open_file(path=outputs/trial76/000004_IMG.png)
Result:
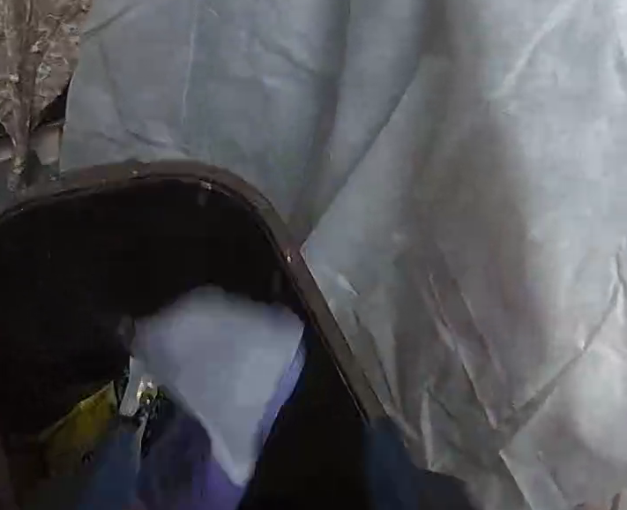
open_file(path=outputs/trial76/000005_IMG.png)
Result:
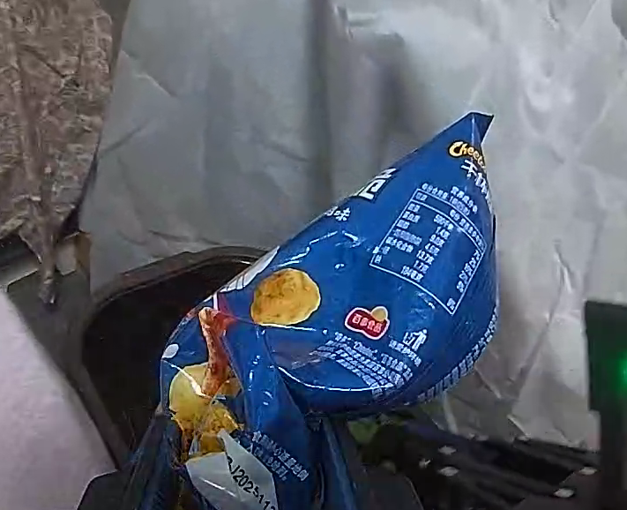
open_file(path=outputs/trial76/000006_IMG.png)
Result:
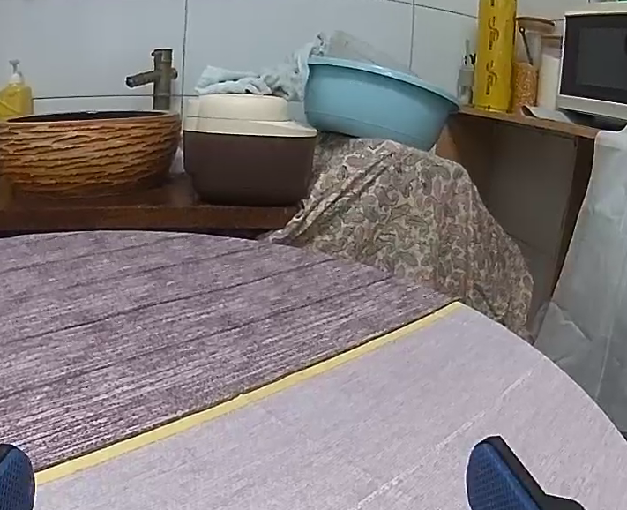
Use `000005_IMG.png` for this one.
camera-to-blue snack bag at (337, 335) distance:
11.9 centimeters
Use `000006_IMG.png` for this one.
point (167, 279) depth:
54.9 centimeters
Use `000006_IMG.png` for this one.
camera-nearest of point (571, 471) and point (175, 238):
Point (571, 471)
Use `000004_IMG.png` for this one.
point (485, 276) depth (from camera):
30.2 centimeters
